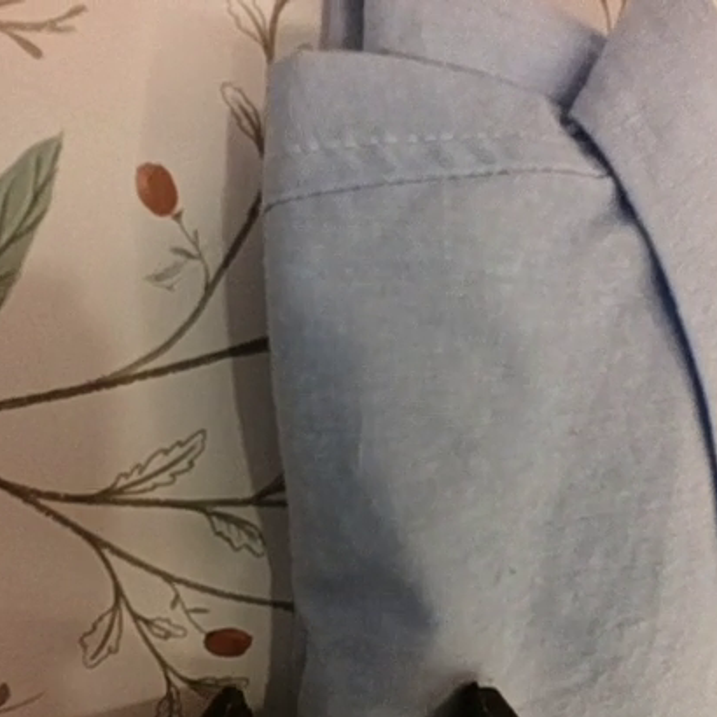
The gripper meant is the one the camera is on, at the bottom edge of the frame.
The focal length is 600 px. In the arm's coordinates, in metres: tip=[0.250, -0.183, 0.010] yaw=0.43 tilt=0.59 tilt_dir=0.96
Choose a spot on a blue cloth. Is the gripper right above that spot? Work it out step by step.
Blue cloth: at (565, 313)
Where the gripper would land: (358, 713)
Gap right in the picture ≈ 0.025 m
Gap up in the picture ≈ 0.067 m
Picture right, in the arm's axes = (cos(yaw), sin(yaw)) = (cos(0.43), sin(0.43)) = (0.909, 0.417)
Picture up, in the arm's axes = (-sin(yaw), cos(yaw)) = (-0.417, 0.909)
Move = gap right · picture right + gap up · picture up = 0.025 · (0.909, 0.417) + 0.067 · (-0.417, 0.909) = (-0.005, 0.071) m
New position = tip + move = (0.250, -0.183) + (-0.005, 0.071) = (0.245, -0.112) m
Length of the move = √((-0.005)² + 0.071²) = 0.071 m
Lined up (within 0.02 m)? 0.071 ≥ 0.02, so no
